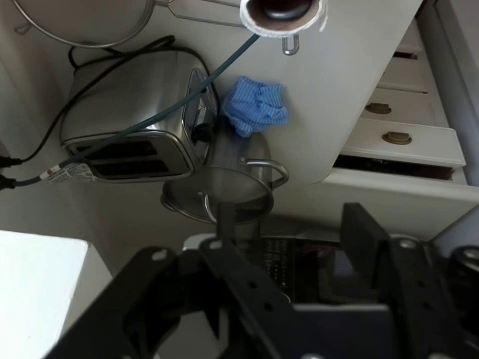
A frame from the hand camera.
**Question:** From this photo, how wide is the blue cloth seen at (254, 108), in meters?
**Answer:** 0.112 meters.

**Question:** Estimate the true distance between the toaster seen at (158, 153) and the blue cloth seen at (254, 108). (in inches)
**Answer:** 7.6 inches.

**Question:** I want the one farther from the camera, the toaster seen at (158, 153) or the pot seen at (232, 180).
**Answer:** The pot.

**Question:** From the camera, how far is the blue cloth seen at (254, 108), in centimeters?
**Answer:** 65.7 centimeters.

